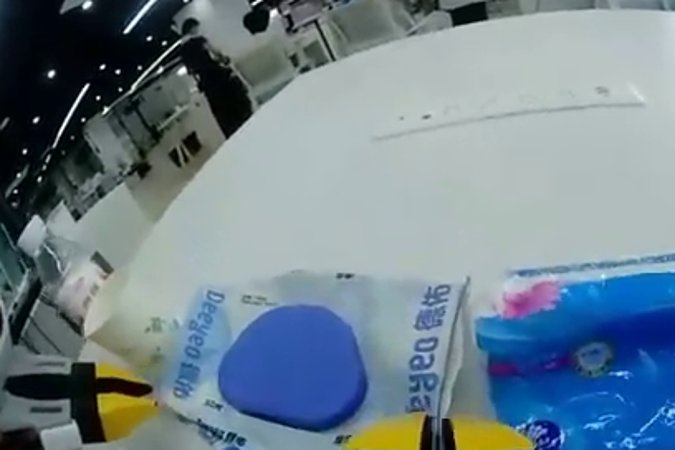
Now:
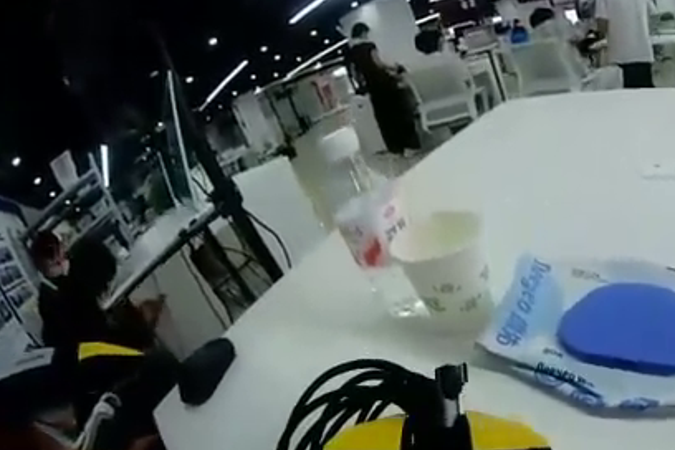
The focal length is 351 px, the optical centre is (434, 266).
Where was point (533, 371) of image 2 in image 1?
[198, 426]
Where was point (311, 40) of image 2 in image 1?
[149, 46]
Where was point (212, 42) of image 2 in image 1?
[51, 74]
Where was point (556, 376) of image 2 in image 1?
[212, 432]
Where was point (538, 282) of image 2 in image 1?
[210, 317]
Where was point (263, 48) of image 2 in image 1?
[102, 66]
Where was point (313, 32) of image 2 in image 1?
[149, 37]
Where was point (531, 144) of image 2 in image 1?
[292, 125]
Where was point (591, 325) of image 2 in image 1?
[245, 369]
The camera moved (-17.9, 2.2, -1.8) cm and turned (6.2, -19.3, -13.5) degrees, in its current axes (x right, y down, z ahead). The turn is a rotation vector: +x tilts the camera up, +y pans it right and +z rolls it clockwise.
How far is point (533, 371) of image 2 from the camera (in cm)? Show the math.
Match in image 1: (198, 426)
Lens distortion: too large to triangulate
Estimated depth ≈ 22.4 cm
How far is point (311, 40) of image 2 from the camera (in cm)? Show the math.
Match in image 1: (149, 46)
Lens distortion: too large to triangulate
Estimated depth ≈ 466.9 cm
